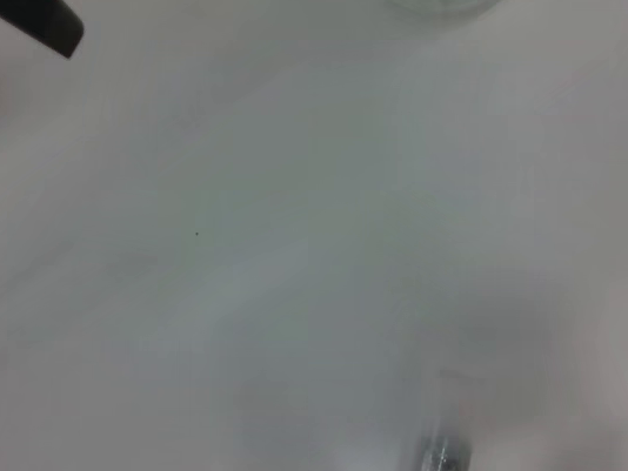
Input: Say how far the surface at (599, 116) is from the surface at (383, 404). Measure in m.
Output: About 0.103 meters, straight-line.
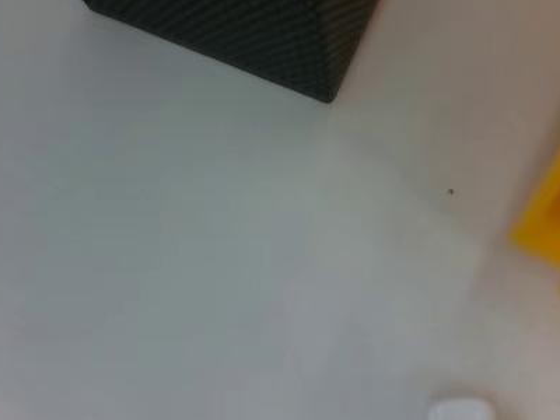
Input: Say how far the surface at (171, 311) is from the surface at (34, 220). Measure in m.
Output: About 0.043 meters, straight-line.
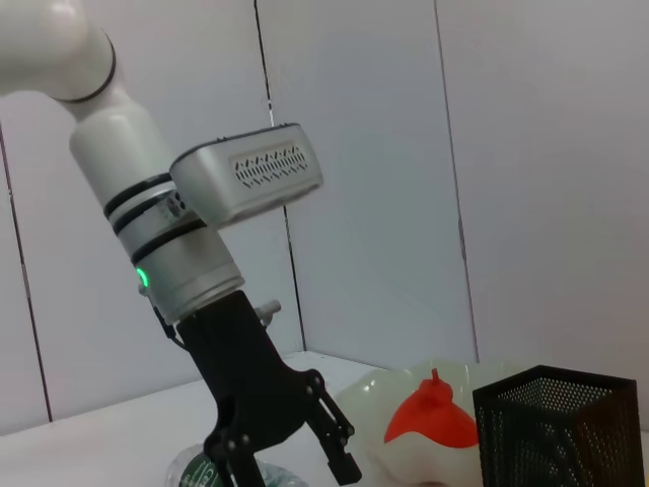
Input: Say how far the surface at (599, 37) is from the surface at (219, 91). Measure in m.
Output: About 0.607 meters, straight-line.
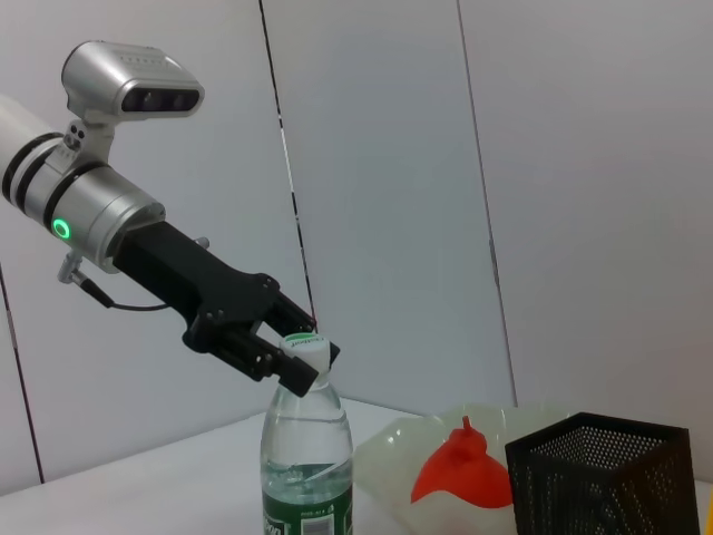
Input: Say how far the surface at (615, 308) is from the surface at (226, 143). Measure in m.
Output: About 0.603 meters, straight-line.
